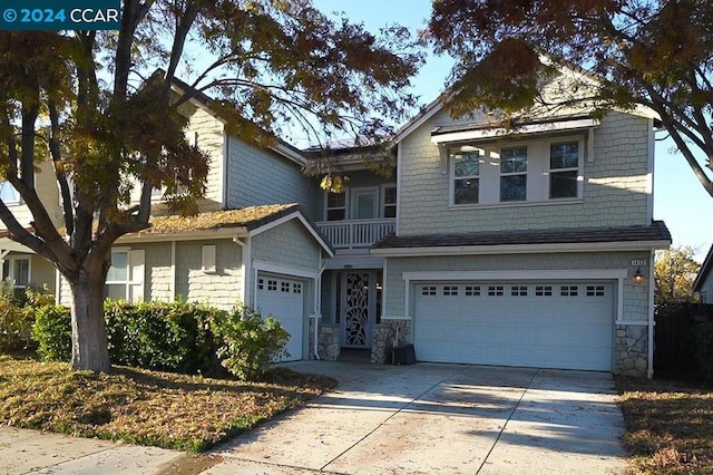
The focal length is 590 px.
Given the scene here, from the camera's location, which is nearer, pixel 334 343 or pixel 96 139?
pixel 96 139

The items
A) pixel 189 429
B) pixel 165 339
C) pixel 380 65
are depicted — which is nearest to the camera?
pixel 189 429

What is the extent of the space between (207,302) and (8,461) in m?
7.17

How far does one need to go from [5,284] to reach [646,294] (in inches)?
648

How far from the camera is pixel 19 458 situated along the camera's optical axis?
6461 millimetres

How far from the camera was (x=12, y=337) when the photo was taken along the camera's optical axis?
14438 mm

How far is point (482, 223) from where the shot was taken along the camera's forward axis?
15289 millimetres

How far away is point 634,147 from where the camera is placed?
13891 millimetres

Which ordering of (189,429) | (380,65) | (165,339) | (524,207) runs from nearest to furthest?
(189,429)
(380,65)
(165,339)
(524,207)

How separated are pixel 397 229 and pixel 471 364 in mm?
4136

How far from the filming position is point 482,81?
8133 millimetres

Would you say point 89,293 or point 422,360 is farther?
point 422,360

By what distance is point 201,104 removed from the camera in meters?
15.5

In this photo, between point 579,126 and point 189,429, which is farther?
point 579,126

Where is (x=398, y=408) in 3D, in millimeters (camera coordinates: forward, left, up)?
(9102, -646, -2643)

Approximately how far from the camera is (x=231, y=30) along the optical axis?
32.0ft

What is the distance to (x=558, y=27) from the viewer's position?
7.57 m

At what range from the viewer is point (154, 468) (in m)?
6.18

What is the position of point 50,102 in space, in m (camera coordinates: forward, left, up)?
(9.38, 4.87, 2.16)

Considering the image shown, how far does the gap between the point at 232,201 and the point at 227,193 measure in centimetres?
27

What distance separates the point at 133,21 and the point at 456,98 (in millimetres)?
5745

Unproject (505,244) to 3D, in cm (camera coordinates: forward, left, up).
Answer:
(1423, -359, -17)

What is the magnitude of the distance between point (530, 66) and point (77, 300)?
27.4ft
